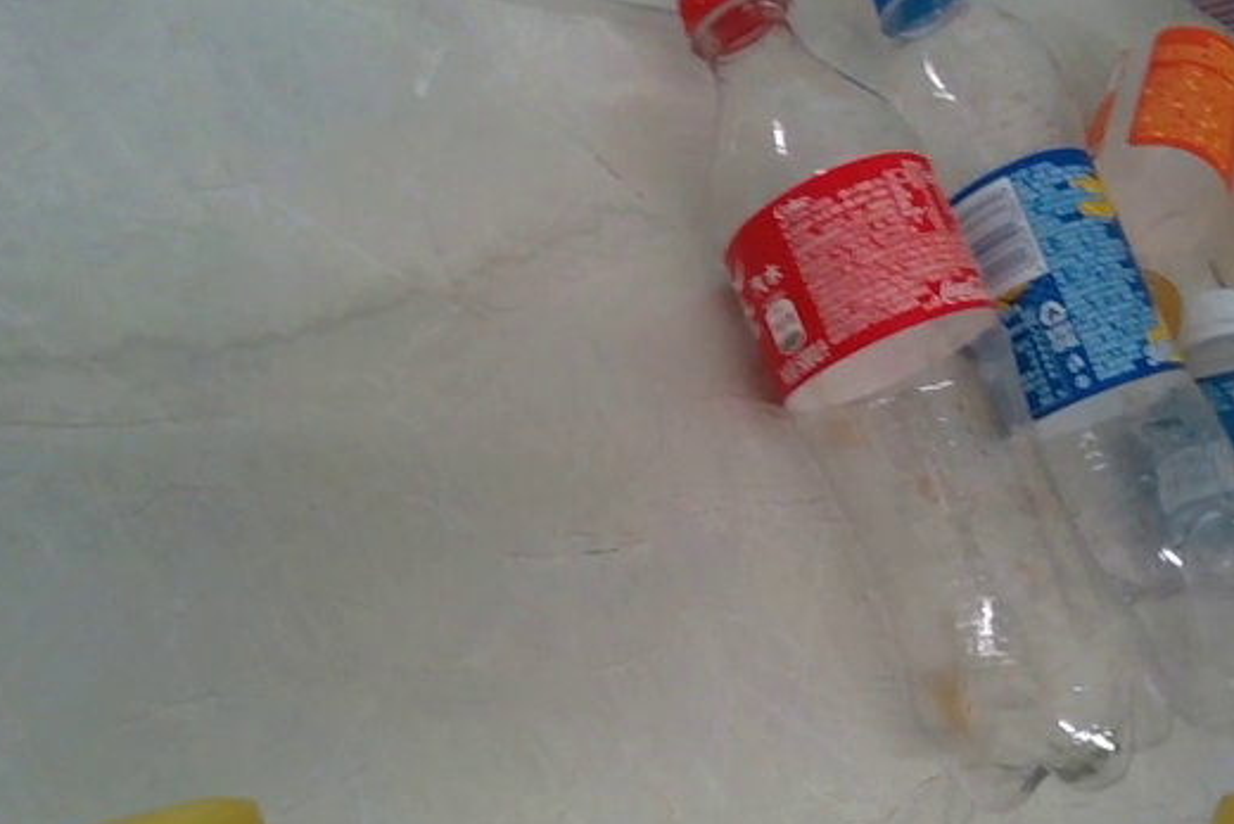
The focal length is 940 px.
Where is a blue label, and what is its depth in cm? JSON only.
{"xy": [1040, 217], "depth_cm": 27.9}
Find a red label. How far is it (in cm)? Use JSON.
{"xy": [855, 260], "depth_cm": 22.7}
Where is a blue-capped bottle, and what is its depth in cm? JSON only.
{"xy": [1152, 485], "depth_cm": 26.9}
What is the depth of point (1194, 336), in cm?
34.2
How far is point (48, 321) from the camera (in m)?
0.180
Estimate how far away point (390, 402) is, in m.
0.211
